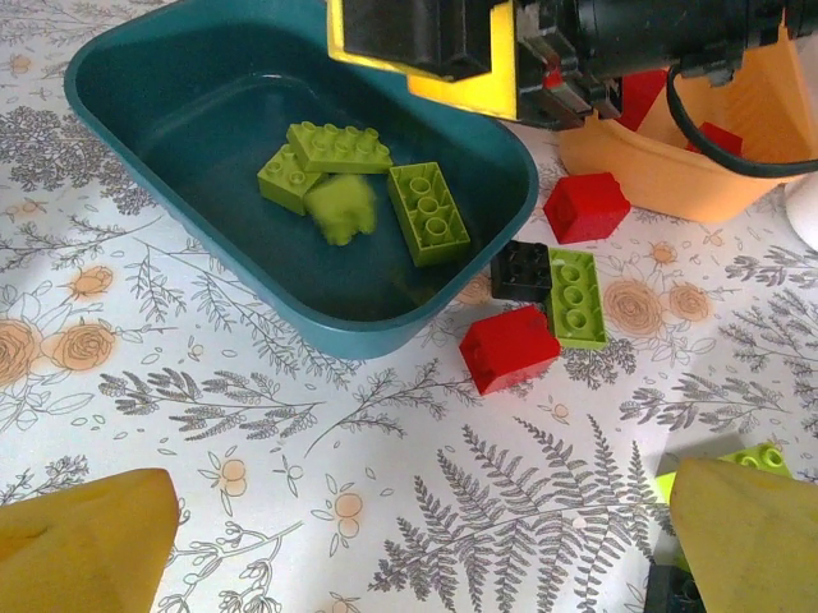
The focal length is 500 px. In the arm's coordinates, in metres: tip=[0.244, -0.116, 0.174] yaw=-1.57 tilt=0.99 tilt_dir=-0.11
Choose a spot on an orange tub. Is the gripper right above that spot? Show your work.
Orange tub: at (665, 173)
Going straight down, the gripper lands at: (363, 552)
Offset right in the image ≈ 0.176 m
Offset up in the image ≈ 0.213 m
Image right, in the arm's axes = (cos(yaw), sin(yaw)) = (cos(-1.57), sin(-1.57)) = (0.001, -1.000)
Image up, in the arm's axes = (-sin(yaw), cos(yaw)) = (1.000, 0.001)
Move = offset right × image right + offset up × image up = 0.176 × (0.001, -1.000) + 0.213 × (1.000, 0.001) = (0.213, -0.176) m
Target = tip + move = (0.244, -0.116) + (0.213, -0.176) = (0.457, -0.292) m
Distance to move = √(0.213² + (-0.176)²) = 0.276 m
Lined up (within 0.02 m)? 0.276 ≥ 0.02, so no
